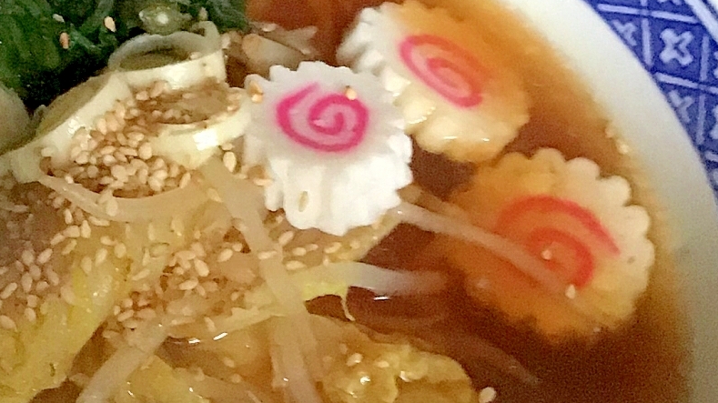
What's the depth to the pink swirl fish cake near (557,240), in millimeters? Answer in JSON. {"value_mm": 292}
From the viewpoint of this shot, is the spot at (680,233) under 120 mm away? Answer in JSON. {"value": false}
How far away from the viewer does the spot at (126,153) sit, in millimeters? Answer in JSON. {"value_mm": 282}
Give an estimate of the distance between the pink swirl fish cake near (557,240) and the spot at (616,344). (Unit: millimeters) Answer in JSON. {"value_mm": 21}
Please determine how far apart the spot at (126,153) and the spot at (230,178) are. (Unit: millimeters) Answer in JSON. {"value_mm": 18}
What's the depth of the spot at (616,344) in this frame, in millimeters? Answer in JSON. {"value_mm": 281}
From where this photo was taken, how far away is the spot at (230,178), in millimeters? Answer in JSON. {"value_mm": 287}
